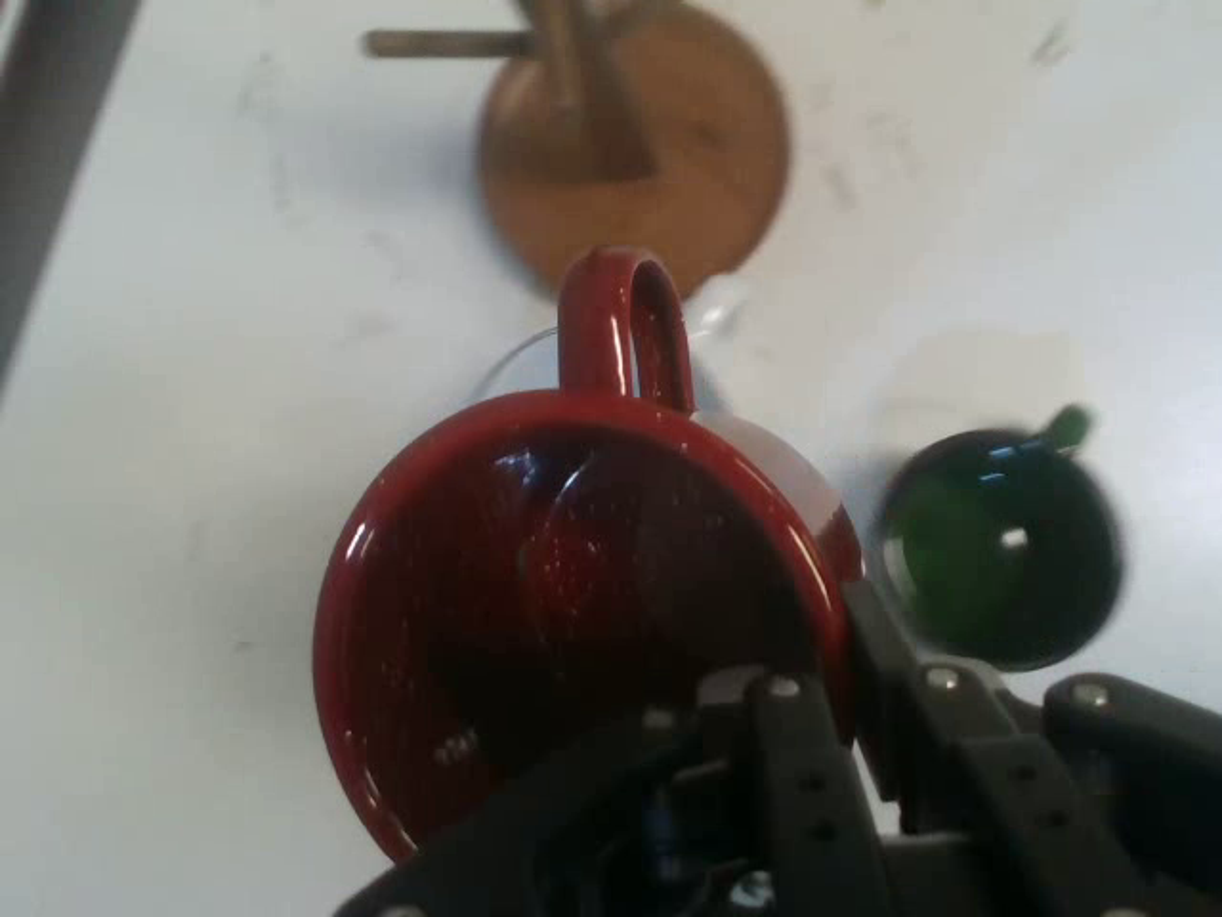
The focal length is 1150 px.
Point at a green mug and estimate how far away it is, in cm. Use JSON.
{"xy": [999, 539], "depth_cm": 48.6}
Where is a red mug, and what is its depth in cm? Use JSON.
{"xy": [575, 553], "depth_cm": 23.9}
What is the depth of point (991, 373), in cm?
51.2
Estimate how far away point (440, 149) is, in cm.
56.5
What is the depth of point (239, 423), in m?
0.569
